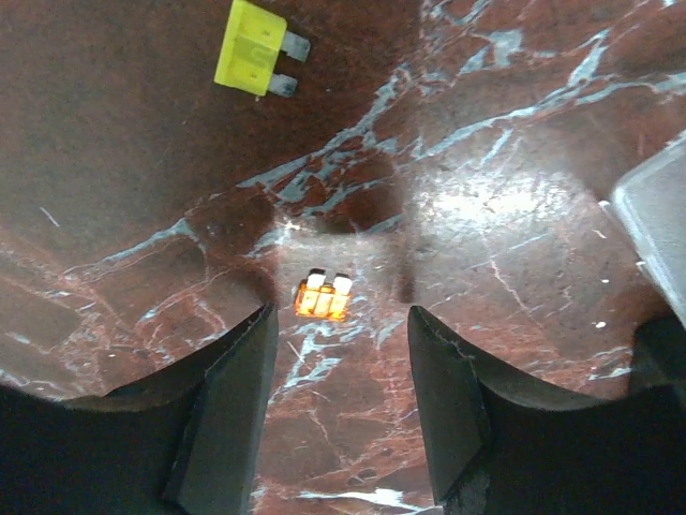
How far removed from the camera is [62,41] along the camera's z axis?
0.097 m

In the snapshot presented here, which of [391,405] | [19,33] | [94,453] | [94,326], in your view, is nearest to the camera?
[94,453]

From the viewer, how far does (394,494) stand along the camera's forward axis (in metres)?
0.257

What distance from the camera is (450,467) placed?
0.095 m

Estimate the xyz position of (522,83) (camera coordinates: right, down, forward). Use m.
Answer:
(0.046, -0.045, 0.108)

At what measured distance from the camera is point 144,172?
118 mm

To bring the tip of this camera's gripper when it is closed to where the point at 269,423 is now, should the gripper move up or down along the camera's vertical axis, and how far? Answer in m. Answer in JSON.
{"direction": "down", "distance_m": 0.061}

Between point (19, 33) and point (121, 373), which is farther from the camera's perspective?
point (121, 373)

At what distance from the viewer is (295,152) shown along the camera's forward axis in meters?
0.117

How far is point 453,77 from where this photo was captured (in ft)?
0.348

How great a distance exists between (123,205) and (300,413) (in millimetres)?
123

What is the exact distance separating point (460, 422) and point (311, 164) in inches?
3.01

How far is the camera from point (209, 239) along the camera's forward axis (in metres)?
0.134

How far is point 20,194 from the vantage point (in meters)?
0.121

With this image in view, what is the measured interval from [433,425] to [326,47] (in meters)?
0.100

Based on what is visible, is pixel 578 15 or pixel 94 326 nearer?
pixel 578 15

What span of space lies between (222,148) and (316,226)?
37 mm

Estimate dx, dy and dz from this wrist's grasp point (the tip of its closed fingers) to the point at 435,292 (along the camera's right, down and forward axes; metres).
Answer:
(0.039, -0.006, 0.003)

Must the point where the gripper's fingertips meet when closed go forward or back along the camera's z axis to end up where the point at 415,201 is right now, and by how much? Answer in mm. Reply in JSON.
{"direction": "back", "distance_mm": 21}

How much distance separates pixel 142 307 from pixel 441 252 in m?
0.108

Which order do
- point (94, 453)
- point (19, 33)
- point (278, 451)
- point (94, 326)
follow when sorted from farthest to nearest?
point (278, 451) → point (94, 326) → point (19, 33) → point (94, 453)

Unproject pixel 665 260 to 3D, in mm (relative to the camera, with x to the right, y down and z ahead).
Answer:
(92, 0, 120)

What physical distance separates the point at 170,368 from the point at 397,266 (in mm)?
80

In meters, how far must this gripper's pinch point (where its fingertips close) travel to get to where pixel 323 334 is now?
0.018

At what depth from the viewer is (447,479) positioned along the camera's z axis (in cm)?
9.9

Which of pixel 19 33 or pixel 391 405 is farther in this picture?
pixel 391 405

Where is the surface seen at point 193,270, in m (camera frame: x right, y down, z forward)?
(-0.051, 0.004, 0.141)
